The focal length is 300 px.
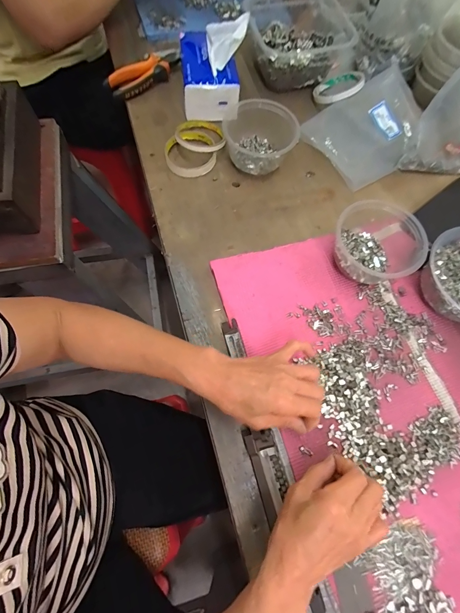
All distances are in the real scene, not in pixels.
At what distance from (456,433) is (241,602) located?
0.30 m

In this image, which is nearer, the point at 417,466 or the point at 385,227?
the point at 417,466

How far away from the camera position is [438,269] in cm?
39.6

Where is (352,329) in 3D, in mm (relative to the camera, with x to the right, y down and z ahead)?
(165, 32, 412)

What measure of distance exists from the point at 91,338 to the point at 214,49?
1.582ft

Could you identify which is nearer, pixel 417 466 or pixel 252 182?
pixel 417 466

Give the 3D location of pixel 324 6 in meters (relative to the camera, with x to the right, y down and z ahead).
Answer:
(0.175, -0.559, 0.593)

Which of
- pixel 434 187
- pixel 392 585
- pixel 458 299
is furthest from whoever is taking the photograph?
pixel 434 187

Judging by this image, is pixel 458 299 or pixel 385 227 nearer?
pixel 458 299

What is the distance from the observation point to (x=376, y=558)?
0.32 m

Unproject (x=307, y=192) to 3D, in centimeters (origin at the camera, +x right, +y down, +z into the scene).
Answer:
(12.5, -18.5, 50.7)

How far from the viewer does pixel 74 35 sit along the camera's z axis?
61.7 cm

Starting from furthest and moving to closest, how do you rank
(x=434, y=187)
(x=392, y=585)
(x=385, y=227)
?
1. (x=434, y=187)
2. (x=385, y=227)
3. (x=392, y=585)

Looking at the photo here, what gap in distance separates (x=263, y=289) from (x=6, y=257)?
0.40 meters

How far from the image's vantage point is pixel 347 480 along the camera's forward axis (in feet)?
0.93

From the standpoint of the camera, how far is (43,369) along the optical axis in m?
0.87

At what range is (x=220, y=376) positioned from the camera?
0.32 metres

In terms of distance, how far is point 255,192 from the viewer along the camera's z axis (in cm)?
49.7

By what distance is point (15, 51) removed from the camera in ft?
2.12

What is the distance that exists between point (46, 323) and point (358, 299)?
39.2 centimetres

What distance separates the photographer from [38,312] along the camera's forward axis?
1.059 feet

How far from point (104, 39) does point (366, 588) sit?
3.376 feet

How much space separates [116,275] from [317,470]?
112.4 cm
